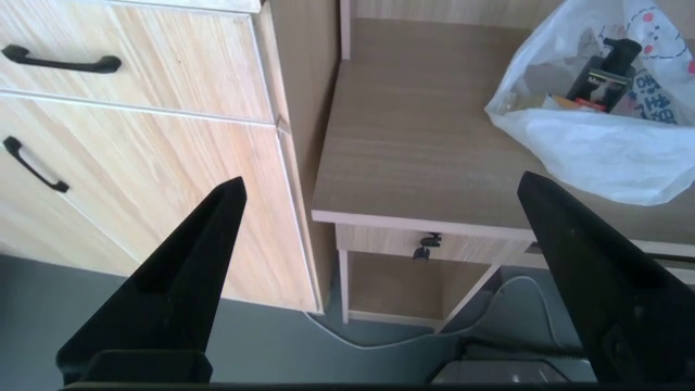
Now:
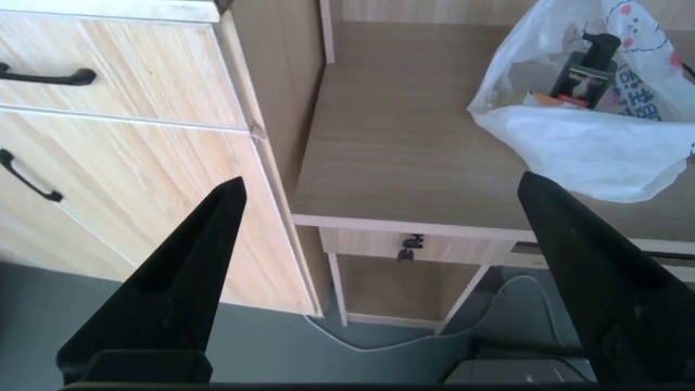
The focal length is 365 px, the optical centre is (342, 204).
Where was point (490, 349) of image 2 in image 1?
[489, 348]
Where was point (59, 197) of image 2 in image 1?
[65, 187]
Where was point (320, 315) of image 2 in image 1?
[321, 312]
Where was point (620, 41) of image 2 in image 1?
[641, 48]
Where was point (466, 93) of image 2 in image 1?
[483, 94]
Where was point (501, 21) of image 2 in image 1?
[514, 23]
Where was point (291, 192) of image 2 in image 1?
[309, 188]
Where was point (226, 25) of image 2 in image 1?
[264, 16]
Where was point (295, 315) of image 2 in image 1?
[296, 312]
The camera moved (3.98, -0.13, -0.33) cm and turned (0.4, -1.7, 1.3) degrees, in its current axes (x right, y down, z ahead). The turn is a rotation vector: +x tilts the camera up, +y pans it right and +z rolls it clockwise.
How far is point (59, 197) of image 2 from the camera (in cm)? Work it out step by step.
In image 1: (65, 187)
Lens distortion: small
Corrected for the turn = (65, 187) rotated by (-0.4, 1.7, -1.3) degrees = (81, 196)
Disparity in x = 81 − 59 = 22 px
Pixels from centre = 81 − 342 = -261 px
Depth = (focal length × move right − pixels from centre × move ahead) / disparity = (365 × 3.98 − (-261) × (-0.33)) / 22 = (1452.7 − 86.13) / 22 = 1366.57 / 22 = 62.1 cm
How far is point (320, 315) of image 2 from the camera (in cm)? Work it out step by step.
In image 1: (321, 312)
Lens distortion: small
Corrected for the turn = (321, 312) rotated by (-0.4, 1.7, -1.3) degrees = (334, 315)
Disparity in x = 334 − 320 = 14 px
Pixels from centre = 334 − 342 = -8 px
Depth = (focal length × move right − pixels from centre × move ahead) / disparity = (365 × 3.98 − (-8) × (-0.33)) / 14 = (1452.7 − 2.64) / 14 = 1450.06 / 14 = 103.6 cm
